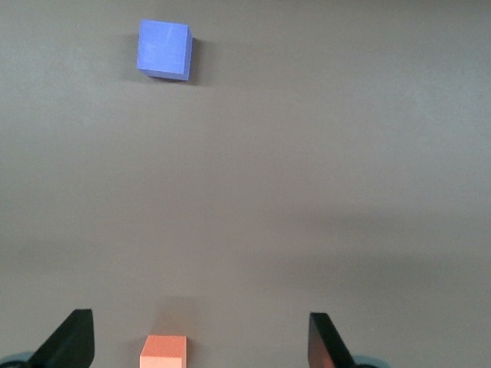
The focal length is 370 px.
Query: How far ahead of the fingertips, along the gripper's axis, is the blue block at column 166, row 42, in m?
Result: 0.320m
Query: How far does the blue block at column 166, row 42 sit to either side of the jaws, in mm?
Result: left by 65mm
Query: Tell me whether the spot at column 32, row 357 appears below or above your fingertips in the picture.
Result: below
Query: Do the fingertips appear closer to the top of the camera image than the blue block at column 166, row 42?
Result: no
